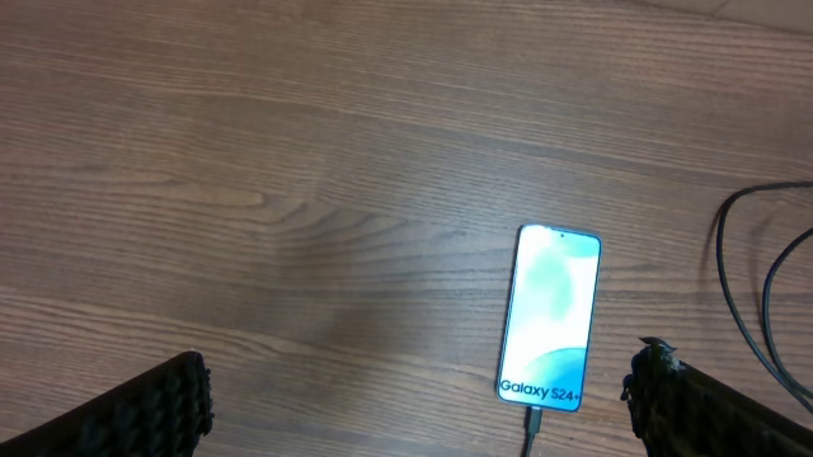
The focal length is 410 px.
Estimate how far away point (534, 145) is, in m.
0.388
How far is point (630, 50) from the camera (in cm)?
40.1
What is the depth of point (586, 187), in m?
0.387
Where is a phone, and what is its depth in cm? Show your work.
Location: (546, 342)
Edge pixels: (537, 406), (562, 230)
Size in the image = sqrt((562 - 537)**2 + (406 - 230)**2) = 178 px
Real size ~ 15.7 cm
Depth = focal length * real size / size in the image = 410 * 15.7 / 178 = 36.2 cm
